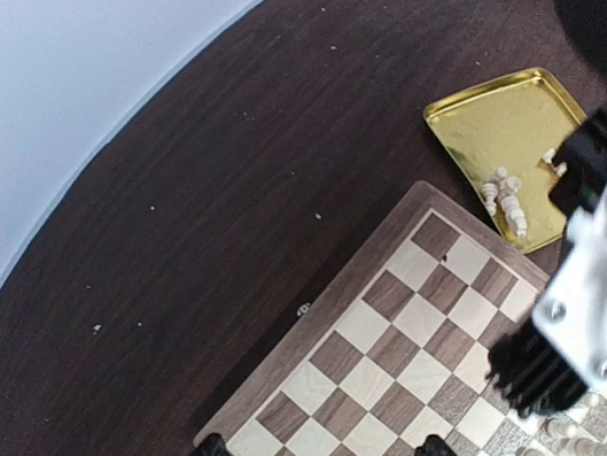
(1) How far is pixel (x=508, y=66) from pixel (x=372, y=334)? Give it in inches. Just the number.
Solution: 13.8
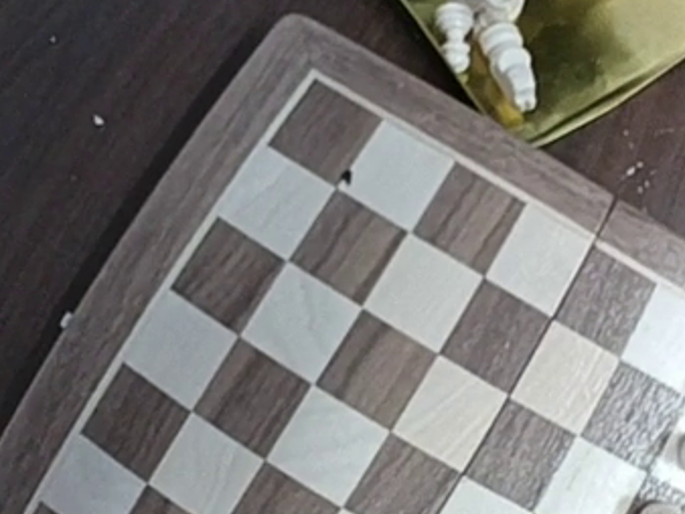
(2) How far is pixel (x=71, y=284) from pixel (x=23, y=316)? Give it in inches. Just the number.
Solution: 1.1
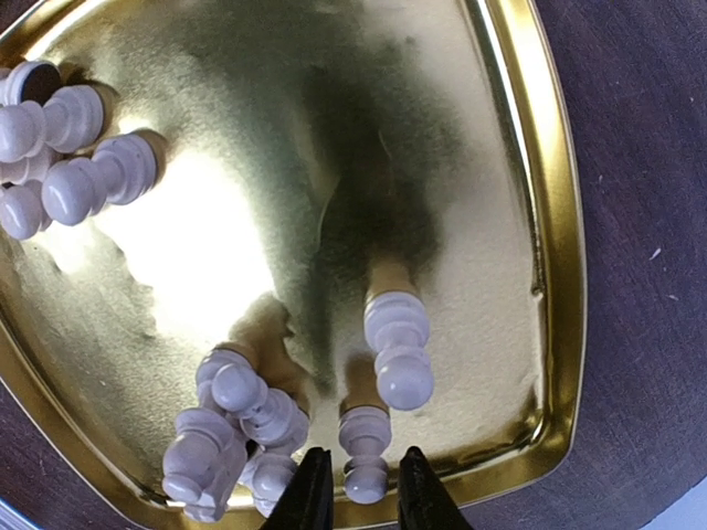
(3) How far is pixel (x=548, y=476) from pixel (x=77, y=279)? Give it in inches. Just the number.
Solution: 7.4
